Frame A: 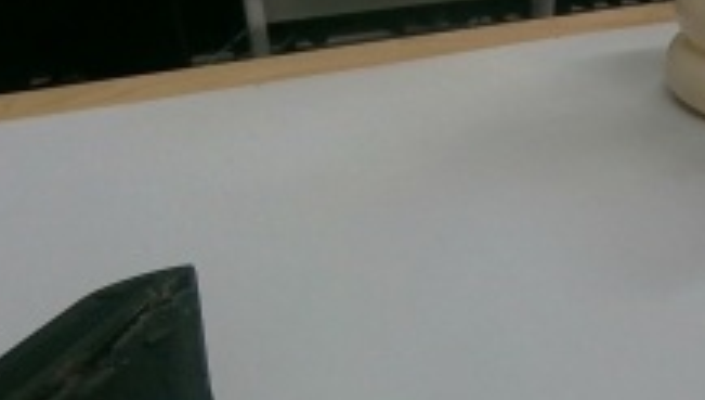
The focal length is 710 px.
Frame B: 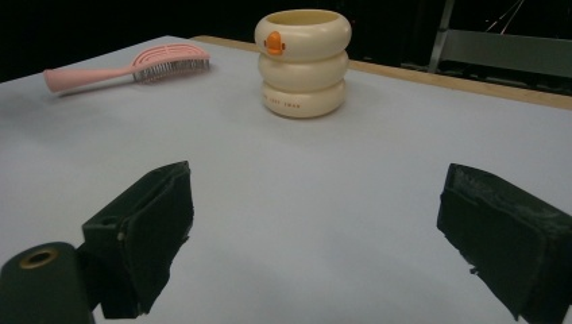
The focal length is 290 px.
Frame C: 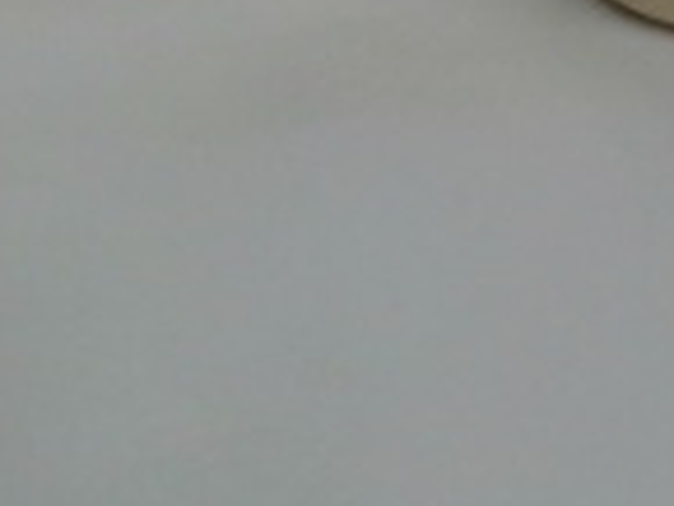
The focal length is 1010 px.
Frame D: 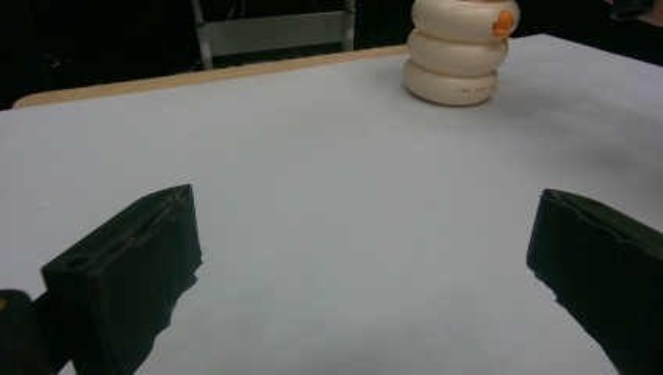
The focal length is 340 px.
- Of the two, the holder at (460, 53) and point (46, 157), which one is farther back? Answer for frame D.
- the holder at (460, 53)
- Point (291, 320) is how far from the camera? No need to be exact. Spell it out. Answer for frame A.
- two hundred fifty millimetres
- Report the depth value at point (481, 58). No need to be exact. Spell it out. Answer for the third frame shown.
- three hundred forty-seven millimetres
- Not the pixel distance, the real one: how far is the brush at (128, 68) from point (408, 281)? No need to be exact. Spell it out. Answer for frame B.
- four hundred forty-three millimetres
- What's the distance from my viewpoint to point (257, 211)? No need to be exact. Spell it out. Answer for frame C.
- two hundred seventy-two millimetres
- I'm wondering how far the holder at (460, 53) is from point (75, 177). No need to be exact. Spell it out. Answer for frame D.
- three hundred forty-four millimetres
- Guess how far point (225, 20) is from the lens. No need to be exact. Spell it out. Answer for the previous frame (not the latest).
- three hundred sixty-four millimetres
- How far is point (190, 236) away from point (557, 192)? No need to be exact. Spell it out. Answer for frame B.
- two hundred eighty millimetres
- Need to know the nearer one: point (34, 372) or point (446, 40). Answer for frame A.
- point (34, 372)
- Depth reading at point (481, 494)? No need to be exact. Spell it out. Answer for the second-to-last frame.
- one hundred ninety-eight millimetres
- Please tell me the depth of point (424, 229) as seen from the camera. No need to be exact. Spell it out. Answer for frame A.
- two hundred eighty-nine millimetres
